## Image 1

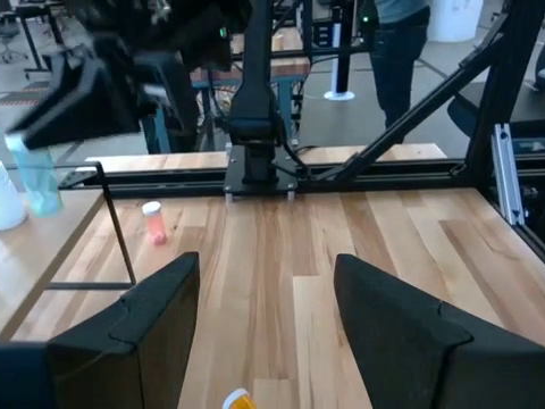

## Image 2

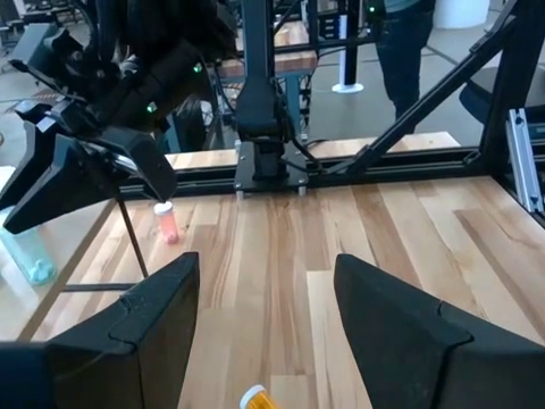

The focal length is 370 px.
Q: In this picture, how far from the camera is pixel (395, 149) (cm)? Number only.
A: 70.8
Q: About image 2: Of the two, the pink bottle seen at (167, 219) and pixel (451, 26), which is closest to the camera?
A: pink bottle seen at (167, 219)
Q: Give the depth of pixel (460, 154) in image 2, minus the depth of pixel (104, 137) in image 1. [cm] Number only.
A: 37.9
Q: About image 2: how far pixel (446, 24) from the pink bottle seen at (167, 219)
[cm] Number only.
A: 452.2
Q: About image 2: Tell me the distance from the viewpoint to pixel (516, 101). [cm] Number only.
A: 55.9
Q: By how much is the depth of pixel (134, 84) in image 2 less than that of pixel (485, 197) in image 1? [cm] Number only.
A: 33.7
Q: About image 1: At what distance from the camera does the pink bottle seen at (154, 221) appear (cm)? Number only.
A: 52.3
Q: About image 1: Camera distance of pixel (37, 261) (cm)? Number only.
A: 29.0
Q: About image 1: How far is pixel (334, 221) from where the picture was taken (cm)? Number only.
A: 57.4
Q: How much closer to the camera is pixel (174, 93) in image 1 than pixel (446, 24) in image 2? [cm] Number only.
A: 382.2
